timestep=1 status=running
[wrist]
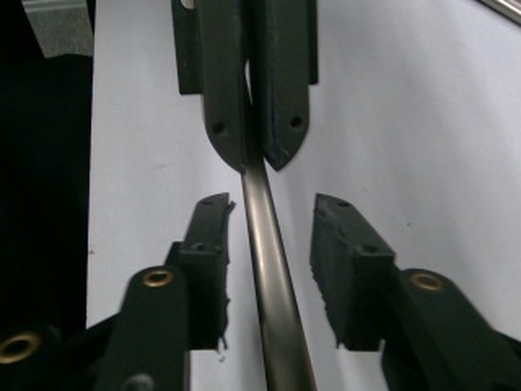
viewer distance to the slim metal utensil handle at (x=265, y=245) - 9.2 centimeters
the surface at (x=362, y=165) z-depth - 16.1 centimeters
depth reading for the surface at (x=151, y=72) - 17.6 centimeters
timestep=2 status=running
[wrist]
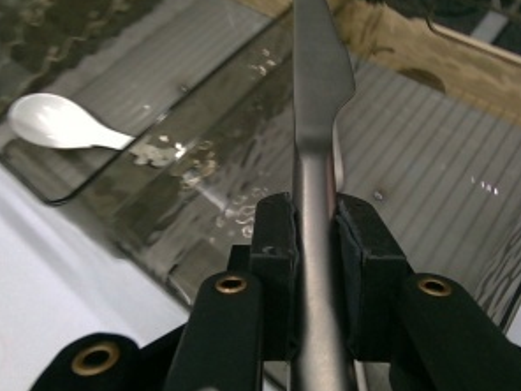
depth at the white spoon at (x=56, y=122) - 28.5 centimeters
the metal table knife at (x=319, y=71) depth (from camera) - 14.8 centimeters
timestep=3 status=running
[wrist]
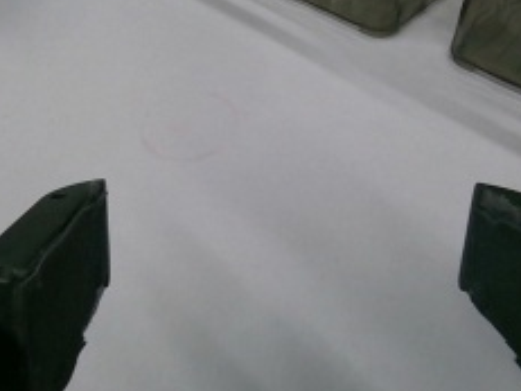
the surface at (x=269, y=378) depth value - 13.5 centimeters
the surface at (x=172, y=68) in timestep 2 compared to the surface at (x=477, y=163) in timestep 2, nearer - the surface at (x=477, y=163) in timestep 2
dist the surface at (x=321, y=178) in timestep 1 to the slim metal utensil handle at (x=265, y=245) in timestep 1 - 7.4 centimeters
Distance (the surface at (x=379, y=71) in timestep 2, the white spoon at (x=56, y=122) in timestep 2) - 24.8 centimeters
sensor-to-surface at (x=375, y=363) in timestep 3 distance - 13.6 centimeters
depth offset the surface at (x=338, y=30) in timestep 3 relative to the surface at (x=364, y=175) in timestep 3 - 5.4 centimeters
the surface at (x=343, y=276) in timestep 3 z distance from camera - 15.2 centimeters
